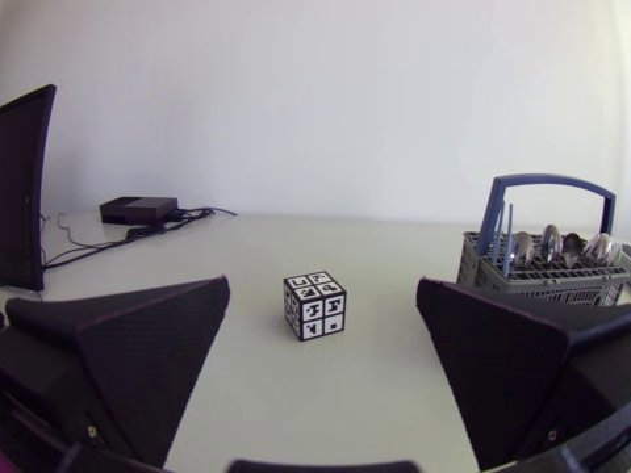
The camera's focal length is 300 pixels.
When you look at this photo, can you tell me which of the two, the surface at (308, 209) or the basket at (543, 281), is positioned farther away from the camera that took it?
a. the surface at (308, 209)
b. the basket at (543, 281)
a. the surface at (308, 209)
Quick one: depth of the surface at (66, 221)?
a. 527.7 cm
b. 75.0 cm
c. 275.4 cm
d. 143.7 cm
b. 75.0 cm
So how far is the surface at (481, 407) from the basket at (543, 281)?
a. 14.9 cm
b. 24.4 cm
b. 24.4 cm
Looking at this photo, is the surface at (346, 59) or the surface at (434, 209) farther from where the picture was taken?
a. the surface at (434, 209)
b. the surface at (346, 59)
a. the surface at (434, 209)
Please give distance of the surface at (308, 209) from the surface at (225, 100).
a. 75.3 cm
b. 38.7 cm
b. 38.7 cm
Give me the range from the camera to the surface at (225, 100).
a. 39.2 cm
b. 73.8 cm
b. 73.8 cm
